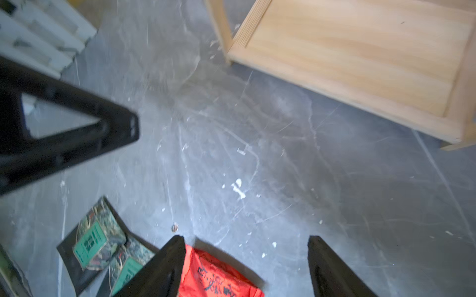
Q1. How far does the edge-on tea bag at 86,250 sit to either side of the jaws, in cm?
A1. I'd say 22.1 cm left.

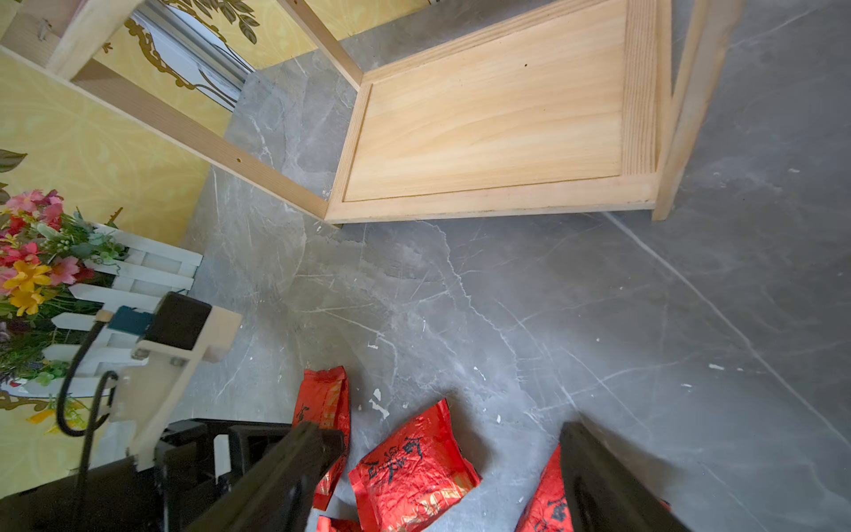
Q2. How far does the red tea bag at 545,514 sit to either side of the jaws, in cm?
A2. I'd say 6.0 cm right.

